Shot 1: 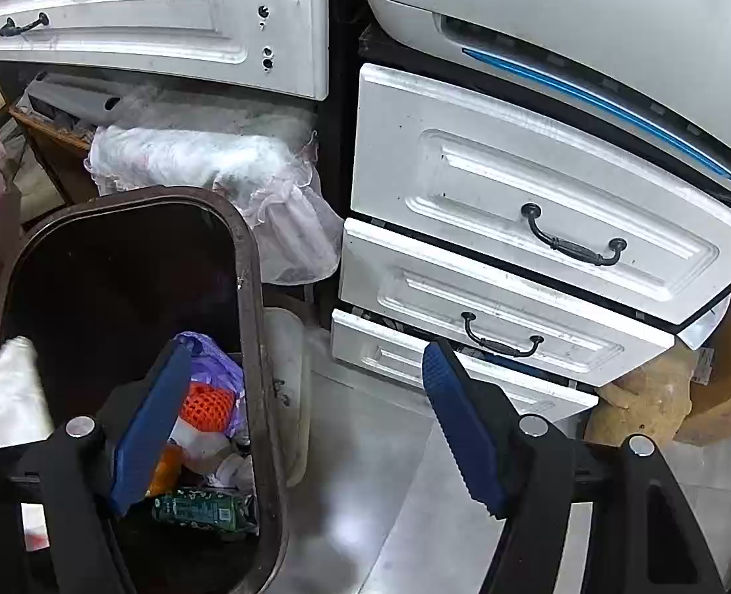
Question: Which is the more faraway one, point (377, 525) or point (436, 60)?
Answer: It's point (377, 525).

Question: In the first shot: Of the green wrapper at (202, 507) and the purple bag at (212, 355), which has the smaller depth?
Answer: The green wrapper is nearer the lens.

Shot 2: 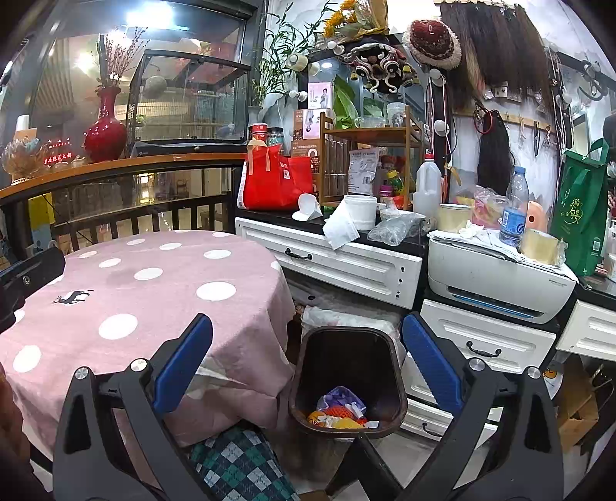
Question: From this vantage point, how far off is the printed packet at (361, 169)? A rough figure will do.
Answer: The camera is 830 mm from the printed packet at (361, 169).

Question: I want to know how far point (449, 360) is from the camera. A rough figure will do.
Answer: Roughly 69 mm.

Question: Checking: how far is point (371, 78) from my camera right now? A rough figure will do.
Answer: Close to 769 mm.

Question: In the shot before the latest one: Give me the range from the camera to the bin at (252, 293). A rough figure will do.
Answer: It's 240 mm away.

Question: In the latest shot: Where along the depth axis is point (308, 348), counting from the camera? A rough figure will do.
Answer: Depth: 515 mm.

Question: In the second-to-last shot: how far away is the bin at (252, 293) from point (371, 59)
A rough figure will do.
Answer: My estimate is 193 mm.

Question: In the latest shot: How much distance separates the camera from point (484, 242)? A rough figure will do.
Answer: Estimated at 427 mm.

